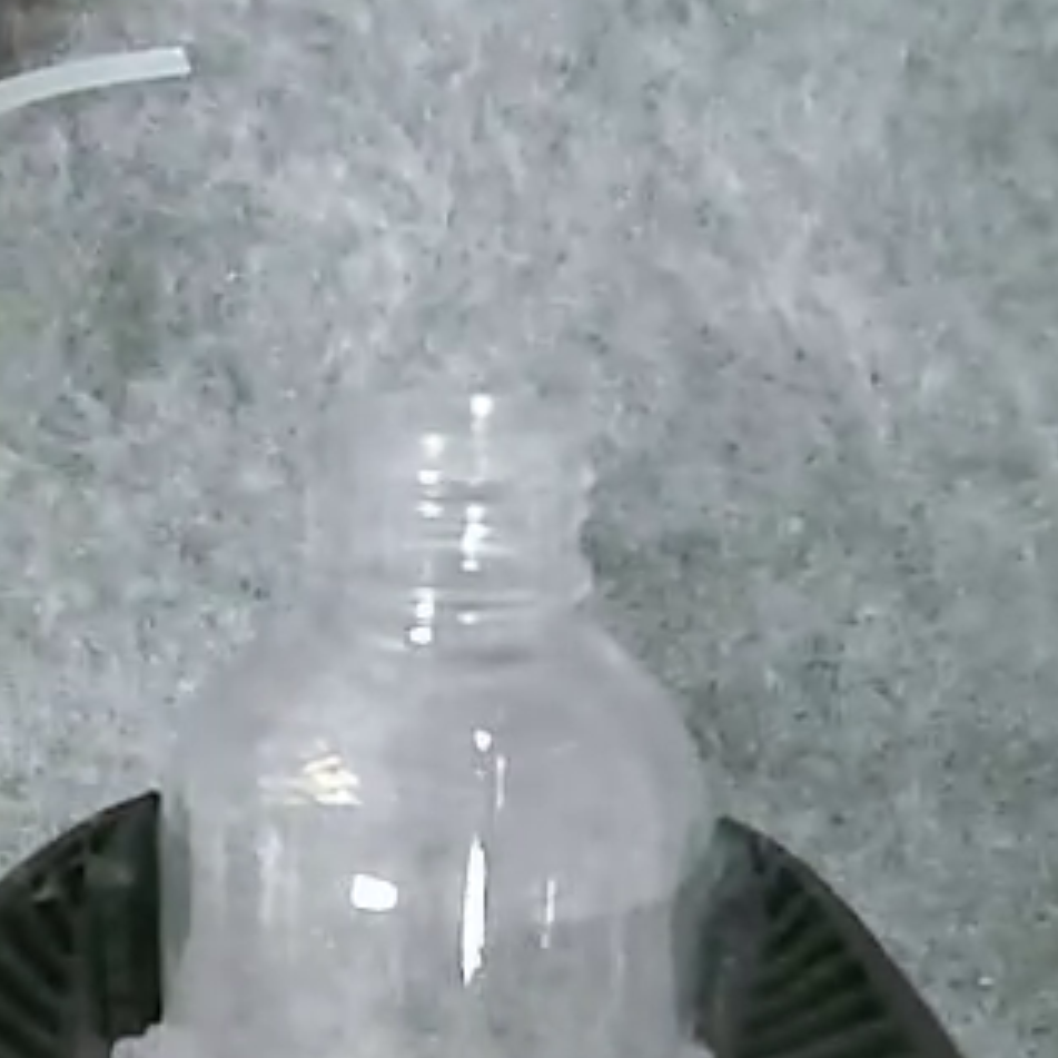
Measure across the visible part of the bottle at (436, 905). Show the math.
Actual size ≈ 4.3 cm
Edge pixels: (165, 901), (672, 910)
Size in the image = √((672 − 165)² + (910 − 901)²) = 507 px
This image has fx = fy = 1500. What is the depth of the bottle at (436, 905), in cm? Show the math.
Depth = focal length × actual size ÷ size in the image = 1500 × 4.3 ÷ 507 = 12.7 cm
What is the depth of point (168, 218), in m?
0.176
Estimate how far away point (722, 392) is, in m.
0.176
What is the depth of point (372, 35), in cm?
17.8
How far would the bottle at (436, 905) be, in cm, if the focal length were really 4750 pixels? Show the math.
Depth = focal length × actual size ÷ size in the image = 4750 × 4.3 ÷ 507 = 40.3 cm
